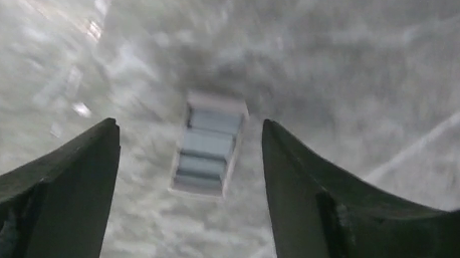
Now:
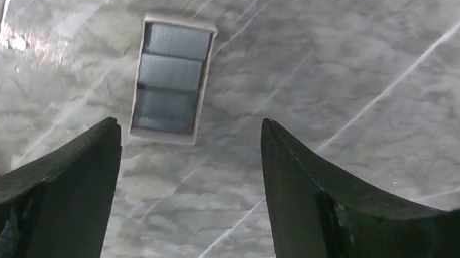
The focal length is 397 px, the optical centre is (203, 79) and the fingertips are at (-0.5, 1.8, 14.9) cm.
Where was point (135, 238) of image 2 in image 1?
out of view
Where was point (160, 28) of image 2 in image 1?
[200, 109]
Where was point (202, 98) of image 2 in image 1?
[232, 163]
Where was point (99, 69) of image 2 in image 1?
[146, 131]
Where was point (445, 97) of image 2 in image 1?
[449, 168]
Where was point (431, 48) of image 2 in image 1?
[439, 128]
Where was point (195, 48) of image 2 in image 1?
[229, 124]
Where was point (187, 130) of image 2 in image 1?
[217, 186]
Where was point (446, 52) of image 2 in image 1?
[453, 133]
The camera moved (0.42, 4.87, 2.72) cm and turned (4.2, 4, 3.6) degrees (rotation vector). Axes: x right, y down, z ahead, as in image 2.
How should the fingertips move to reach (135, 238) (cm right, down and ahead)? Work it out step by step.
Same point in image 1: out of view, so can't triangulate
Depth by eye ≈ 20.5 cm
Right of the camera = (x − centre x) × depth / focal length = (135 − 203) × 20.5 / 397 = -3.5 cm
Down from the camera = (y − centre y) × depth / focal length = (238 − 79) × 20.5 / 397 = 8.2 cm
Offset = (right, down, depth) − fingertips = (-3.5, 8.2, 20.5) − (-0.5, 1.8, 14.9) = (-3.0, 6.4, 5.6) cm
Is that point where the fingertips would close? no
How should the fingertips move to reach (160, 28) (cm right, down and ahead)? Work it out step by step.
Same point in image 1: (200, 109)
Lens distortion: small
Without the rotation = (200, 109) rotated by (-4.2, -4, -3.6) degrees = (175, 140)
Parallax in y = 140 − 28 = 112 px
Pixels from centre = 140 − 79 = 61 px
Depth = (focal length × move down − pixels from centre × move ahead) / parallax = (397 × 4.87 − 61 × 2.72) / 112 = (1933.39 − 165.92) / 112 = 1767.47 / 112 = 15.8 cm
Right of the camera = (x − centre x) × depth / focal length = (160 − 203) × 15.8 / 397 = -1.7 cm
Down from the camera = (y − centre y) × depth / focal length = (28 − 79) × 15.8 / 397 = -2.0 cm
Offset = (right, down, depth) − fingertips = (-1.7, -2.0, 15.8) − (-0.5, 1.8, 14.9) = (-1.2, -3.8, 0.9) cm
Is that point where the fingertips would close? no
